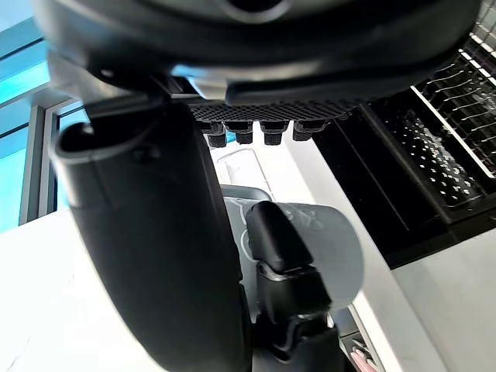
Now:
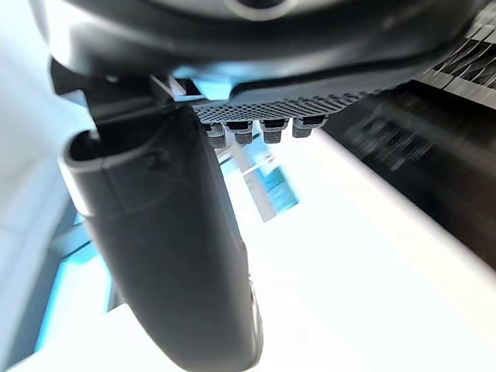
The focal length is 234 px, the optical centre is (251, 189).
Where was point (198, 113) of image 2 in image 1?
on the gripper
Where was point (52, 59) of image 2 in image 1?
on the gripper
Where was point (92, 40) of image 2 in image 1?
on the gripper
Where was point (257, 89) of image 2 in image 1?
on the gripper
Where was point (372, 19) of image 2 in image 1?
on the gripper
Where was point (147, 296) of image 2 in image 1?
on the gripper
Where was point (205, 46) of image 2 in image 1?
on the gripper
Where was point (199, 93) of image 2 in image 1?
on the gripper
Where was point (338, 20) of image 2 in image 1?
on the gripper
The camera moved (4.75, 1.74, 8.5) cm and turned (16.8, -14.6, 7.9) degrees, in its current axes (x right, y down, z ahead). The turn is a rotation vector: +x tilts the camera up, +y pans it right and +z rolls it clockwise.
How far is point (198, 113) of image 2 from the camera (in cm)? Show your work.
In image 1: it moves with the camera, so can't triangulate
Depth ≈ 8.1 cm
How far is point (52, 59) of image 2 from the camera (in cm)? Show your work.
In image 1: it moves with the camera, so can't triangulate
Depth ≈ 4.7 cm
